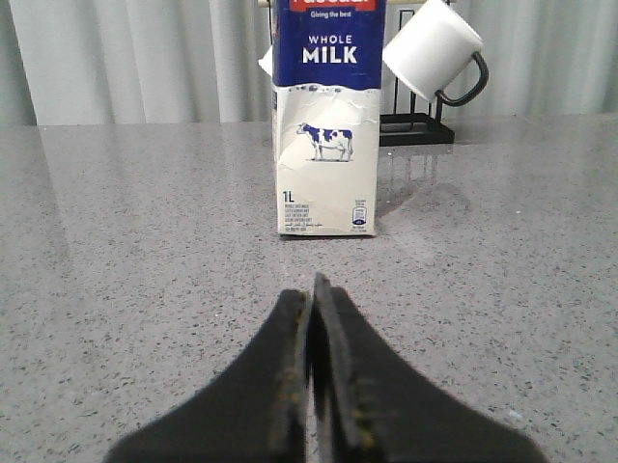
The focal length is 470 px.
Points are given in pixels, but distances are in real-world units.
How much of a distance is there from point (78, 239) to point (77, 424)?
0.199 meters

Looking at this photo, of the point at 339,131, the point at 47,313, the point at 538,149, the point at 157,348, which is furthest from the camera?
the point at 538,149

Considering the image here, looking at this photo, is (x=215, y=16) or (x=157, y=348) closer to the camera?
(x=157, y=348)

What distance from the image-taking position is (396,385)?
73mm

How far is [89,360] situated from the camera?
9.33 inches

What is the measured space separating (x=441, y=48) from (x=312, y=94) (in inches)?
10.73

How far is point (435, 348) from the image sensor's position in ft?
0.779

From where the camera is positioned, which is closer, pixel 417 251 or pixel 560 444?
pixel 560 444

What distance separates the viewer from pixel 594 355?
0.230 metres

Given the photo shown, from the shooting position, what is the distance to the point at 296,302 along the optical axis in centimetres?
10.8

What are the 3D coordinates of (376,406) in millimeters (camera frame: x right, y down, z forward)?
(9, 27, 66)

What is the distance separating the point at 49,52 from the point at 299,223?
583 mm

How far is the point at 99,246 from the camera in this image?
0.355 meters

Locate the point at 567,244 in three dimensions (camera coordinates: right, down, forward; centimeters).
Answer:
(18.2, 2.4, 33.8)

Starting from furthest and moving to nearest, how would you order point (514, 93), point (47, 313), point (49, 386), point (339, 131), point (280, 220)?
point (514, 93) → point (280, 220) → point (339, 131) → point (47, 313) → point (49, 386)

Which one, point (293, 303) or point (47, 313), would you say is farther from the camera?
point (47, 313)

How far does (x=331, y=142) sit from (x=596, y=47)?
60.8 cm

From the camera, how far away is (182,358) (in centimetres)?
23.7

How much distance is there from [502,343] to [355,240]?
136 mm

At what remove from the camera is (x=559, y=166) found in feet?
1.651

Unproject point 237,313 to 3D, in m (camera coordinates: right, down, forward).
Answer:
(-0.042, 0.059, 0.271)

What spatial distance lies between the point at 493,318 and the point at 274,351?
208 mm

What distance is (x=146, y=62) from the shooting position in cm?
72.5
